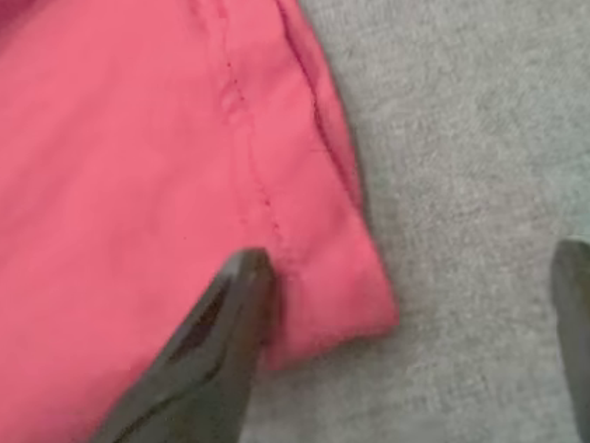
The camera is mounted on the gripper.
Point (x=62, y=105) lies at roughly 169 millimeters from the camera.
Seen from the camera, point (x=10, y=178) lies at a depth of 158 millimeters.
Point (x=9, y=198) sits 154 millimeters from the camera.
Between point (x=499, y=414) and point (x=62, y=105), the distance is 124 millimeters.
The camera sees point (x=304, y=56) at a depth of 142 millimeters.
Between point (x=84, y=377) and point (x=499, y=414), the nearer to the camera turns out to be point (x=499, y=414).
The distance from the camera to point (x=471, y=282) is 103 millimeters.
